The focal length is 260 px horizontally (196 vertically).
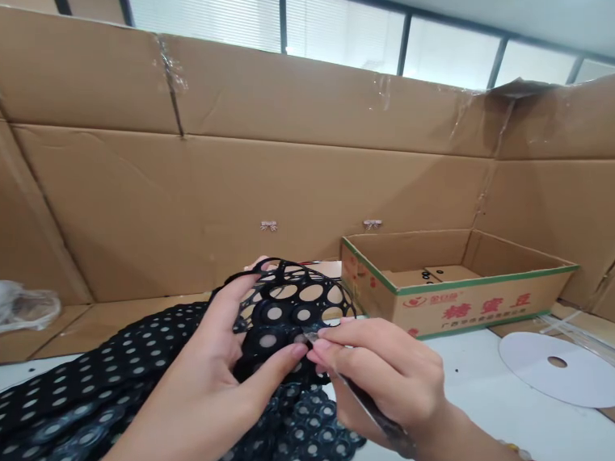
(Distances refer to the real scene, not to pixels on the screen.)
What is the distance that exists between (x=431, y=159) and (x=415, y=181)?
0.074 metres

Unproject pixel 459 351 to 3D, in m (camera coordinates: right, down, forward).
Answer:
(0.274, 0.292, 0.410)

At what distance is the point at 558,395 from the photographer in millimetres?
302

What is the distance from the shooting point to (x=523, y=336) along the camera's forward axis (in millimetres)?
428

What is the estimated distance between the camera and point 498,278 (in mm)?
396

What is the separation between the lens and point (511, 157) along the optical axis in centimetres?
55.8

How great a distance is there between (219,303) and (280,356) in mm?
60

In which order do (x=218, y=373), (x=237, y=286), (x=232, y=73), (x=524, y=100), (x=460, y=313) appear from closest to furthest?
(x=218, y=373)
(x=237, y=286)
(x=460, y=313)
(x=232, y=73)
(x=524, y=100)

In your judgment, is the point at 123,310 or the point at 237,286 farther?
the point at 123,310

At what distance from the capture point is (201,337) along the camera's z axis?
0.152 m

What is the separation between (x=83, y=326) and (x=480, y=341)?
2.482 feet

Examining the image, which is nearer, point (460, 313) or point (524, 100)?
point (460, 313)

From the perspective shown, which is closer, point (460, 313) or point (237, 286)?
point (237, 286)

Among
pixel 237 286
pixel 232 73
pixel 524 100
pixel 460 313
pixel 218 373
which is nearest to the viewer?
pixel 218 373

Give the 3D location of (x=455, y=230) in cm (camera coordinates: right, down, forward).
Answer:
(42.4, 0.1, 68.2)

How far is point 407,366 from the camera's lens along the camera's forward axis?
0.125 m

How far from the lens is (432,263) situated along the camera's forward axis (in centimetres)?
70.8

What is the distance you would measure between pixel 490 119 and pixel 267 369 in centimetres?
76.1

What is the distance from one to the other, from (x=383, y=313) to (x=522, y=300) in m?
0.290

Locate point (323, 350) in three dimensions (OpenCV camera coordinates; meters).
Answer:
(0.010, 0.094, 0.148)

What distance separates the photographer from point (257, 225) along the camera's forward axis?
59.2cm

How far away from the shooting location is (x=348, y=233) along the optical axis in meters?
0.641

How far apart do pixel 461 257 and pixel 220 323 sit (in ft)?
2.507
